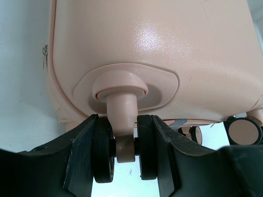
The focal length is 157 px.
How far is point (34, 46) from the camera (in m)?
0.282
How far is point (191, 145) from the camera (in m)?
0.075
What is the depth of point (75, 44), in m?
0.115
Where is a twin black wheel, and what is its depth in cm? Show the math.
Position in the image: (103, 152)
Edges: (103, 117), (103, 182)
Size in pixels = 182 - 117 = 65 px
True size ≈ 4.7 cm
Distance = focal length * true size / size in pixels = 157 * 4.7 / 65 = 11.4 cm
